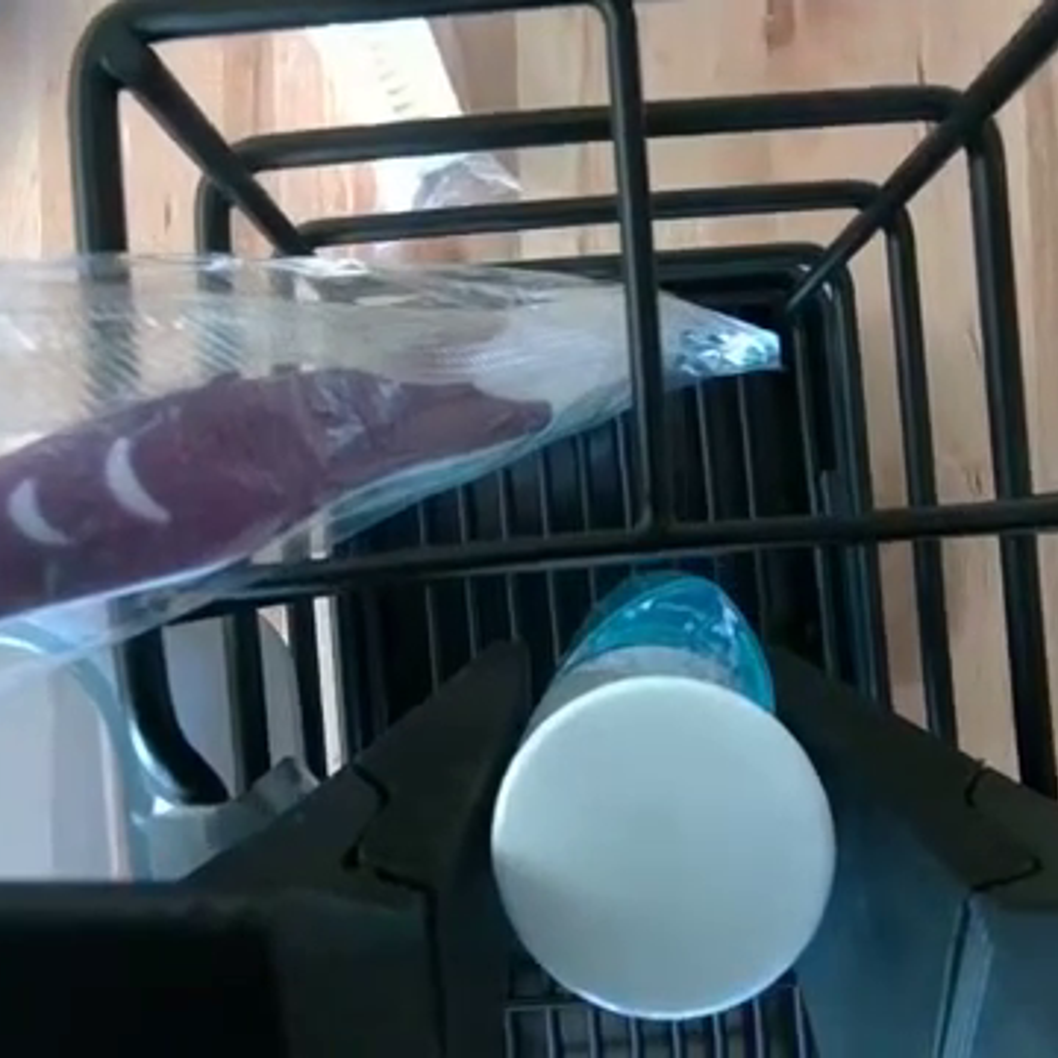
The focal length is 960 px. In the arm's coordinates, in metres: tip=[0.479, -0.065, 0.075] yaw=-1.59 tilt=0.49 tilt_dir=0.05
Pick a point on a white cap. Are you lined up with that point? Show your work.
White cap: at (662, 833)
Going straight down, the gripper lands at: (635, 703)
Offset right in the image ≈ 0.000 m
Offset up in the image ≈ -0.007 m
Image right, in the arm's axes = (cos(yaw), sin(yaw)) = (cos(-1.59), sin(-1.59)) = (-0.019, -1.000)
Image up, in the arm's axes = (-sin(yaw), cos(yaw)) = (1.000, -0.019)
Move = offset right · image right + offset up · image up = 0.000 · (-0.019, -1.000) + (-0.007) · (1.000, -0.019) = (-0.007, 0.000) m
New position = tip + move = (0.479, -0.065) + (-0.007, 0.000) = (0.472, -0.065) m
Length of the move = √((-0.007)² + 0.000²) = 0.007 m
Lined up (within 0.02 m)? 0.007 < 0.02, so yes
